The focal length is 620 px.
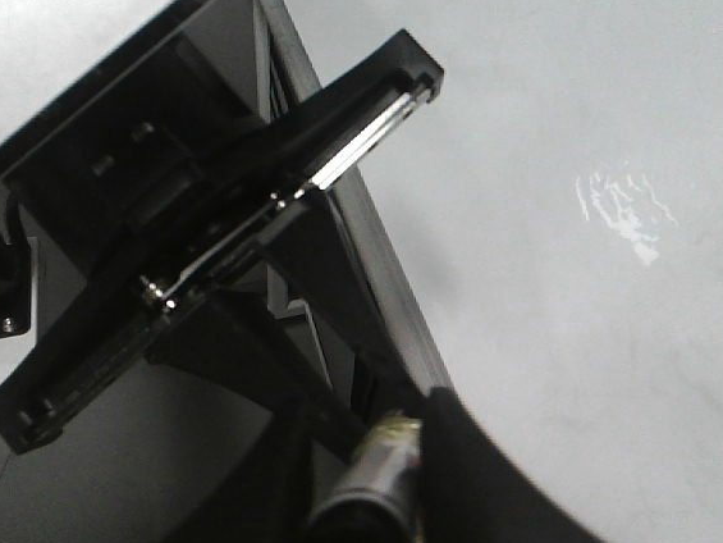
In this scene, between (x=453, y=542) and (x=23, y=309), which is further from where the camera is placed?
(x=23, y=309)

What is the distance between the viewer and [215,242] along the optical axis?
156 millimetres

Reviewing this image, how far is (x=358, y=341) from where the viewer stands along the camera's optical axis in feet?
0.54

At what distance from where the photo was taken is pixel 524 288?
10.50 inches

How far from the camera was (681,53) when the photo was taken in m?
0.25

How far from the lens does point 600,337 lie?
23.8cm

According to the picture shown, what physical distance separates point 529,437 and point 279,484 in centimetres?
18.5

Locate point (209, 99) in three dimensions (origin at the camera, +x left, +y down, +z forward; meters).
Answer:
(0.039, -0.044, 0.160)

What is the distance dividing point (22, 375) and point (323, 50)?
0.33 m

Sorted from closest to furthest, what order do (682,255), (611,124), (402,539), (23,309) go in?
1. (402,539)
2. (682,255)
3. (611,124)
4. (23,309)

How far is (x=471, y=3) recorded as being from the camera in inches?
13.57

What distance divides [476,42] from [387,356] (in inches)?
8.93

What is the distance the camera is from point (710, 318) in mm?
214

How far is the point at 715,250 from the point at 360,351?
0.14 meters

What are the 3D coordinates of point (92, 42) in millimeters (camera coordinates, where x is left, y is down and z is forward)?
(43, -37, 101)

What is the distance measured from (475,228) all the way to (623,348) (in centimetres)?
9.1

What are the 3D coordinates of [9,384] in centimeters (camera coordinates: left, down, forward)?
(9.1, 2.9, 16.4)

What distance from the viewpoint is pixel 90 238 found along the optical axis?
0.512 feet

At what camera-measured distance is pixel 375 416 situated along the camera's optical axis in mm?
182

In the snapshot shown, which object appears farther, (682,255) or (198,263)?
(682,255)

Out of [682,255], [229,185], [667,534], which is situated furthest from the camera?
[682,255]

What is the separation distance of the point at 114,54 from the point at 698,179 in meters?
0.21

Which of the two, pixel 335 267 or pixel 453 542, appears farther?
pixel 335 267
